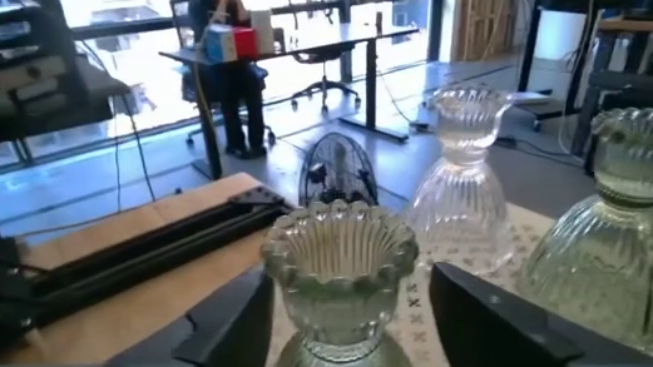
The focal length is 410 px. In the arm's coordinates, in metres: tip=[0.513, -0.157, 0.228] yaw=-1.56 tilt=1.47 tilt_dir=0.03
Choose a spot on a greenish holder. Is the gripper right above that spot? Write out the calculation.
Greenish holder: at (339, 296)
Spot straight below the gripper: (364, 337)
Gap right in the picture ≈ -0.006 m
Gap up in the picture ≈ -0.010 m, after correcting for the viewing angle (in raw pixels, the point is above the landing spot)
Picture right, in the arm's axes = (cos(yaw), sin(yaw)) = (cos(-1.56), sin(-1.56)) = (0.011, -1.000)
Picture up, in the arm's axes = (-sin(yaw), cos(yaw)) = (1.000, 0.011)
Move = gap right · picture right + gap up · picture up = -0.006 · (0.011, -1.000) + (-0.010) · (1.000, 0.011) = (-0.010, 0.006) m
New position = tip + move = (0.513, -0.157) + (-0.010, 0.006) = (0.503, -0.151) m
Length of the move = √((-0.010)² + 0.006²) = 0.012 m
Lined up (within 0.02 m)? 0.012 < 0.02, so yes
